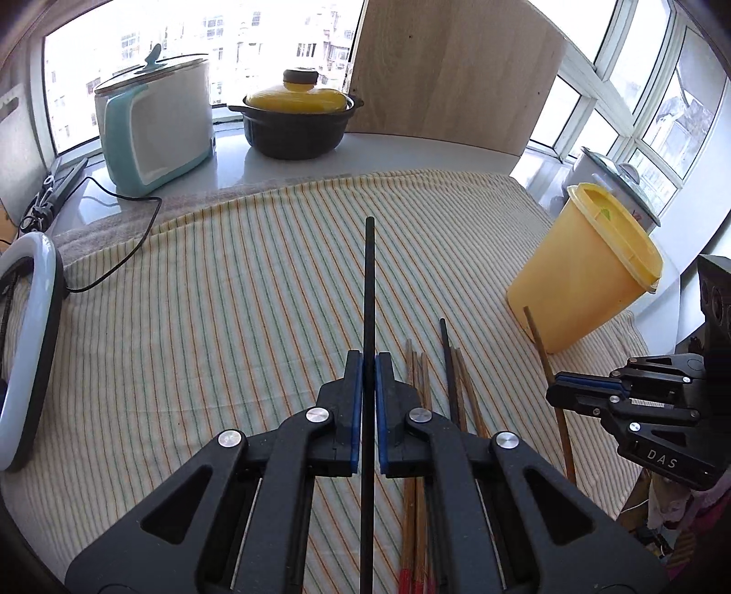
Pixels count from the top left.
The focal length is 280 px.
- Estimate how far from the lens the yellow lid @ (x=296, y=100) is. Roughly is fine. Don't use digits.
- two hundred ninety millimetres
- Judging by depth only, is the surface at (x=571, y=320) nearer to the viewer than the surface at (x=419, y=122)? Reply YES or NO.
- YES
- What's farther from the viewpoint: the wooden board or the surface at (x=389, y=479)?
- the wooden board
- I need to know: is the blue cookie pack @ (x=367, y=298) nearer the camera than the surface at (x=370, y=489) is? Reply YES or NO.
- no blue cookie pack in view
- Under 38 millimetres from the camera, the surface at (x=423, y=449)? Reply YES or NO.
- NO
